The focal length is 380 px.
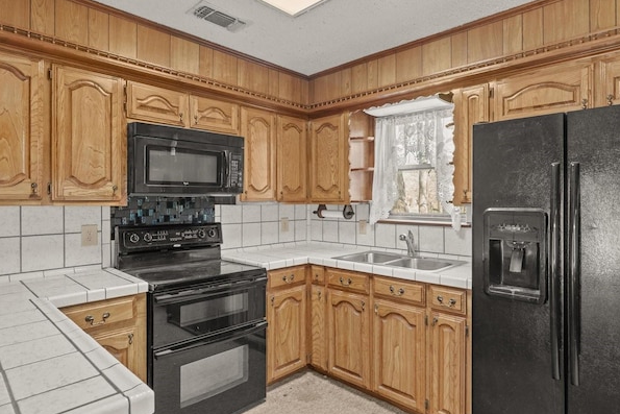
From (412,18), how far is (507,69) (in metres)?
0.62

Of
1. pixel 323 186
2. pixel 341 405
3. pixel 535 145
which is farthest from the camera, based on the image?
pixel 323 186

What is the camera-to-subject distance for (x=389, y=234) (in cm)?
304

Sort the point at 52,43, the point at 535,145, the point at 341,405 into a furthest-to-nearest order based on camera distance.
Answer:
the point at 341,405, the point at 52,43, the point at 535,145

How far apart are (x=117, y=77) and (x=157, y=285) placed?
1.21 metres

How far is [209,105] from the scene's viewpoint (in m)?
2.63

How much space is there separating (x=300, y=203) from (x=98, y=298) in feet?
5.78

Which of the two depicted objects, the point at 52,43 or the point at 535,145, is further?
the point at 52,43

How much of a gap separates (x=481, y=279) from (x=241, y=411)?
1.61m

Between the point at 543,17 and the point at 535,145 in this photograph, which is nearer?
the point at 535,145

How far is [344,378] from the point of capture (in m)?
2.67

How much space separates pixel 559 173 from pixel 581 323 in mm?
616

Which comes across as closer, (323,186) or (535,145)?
(535,145)

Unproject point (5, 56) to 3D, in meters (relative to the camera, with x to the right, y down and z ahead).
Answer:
(-1.46, -0.72, 1.86)

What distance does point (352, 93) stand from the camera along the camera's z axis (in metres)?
2.95

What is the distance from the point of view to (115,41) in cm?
218

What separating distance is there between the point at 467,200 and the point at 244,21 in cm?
170

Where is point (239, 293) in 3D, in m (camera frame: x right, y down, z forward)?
(-0.43, 0.53, 2.34)

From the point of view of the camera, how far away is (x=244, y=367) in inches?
93.5

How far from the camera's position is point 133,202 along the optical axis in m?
2.49

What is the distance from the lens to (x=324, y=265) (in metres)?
2.74

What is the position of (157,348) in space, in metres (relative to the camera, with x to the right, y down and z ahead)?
(-0.79, 0.73, 2.00)

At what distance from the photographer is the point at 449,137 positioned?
265cm
